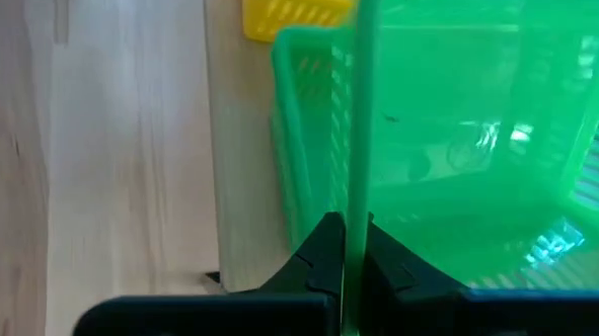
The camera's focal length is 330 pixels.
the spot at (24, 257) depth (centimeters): 25.9
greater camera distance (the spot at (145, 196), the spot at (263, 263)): spot at (145, 196)
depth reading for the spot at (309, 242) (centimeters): 8.1
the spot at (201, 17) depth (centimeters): 35.9
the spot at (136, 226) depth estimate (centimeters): 29.1
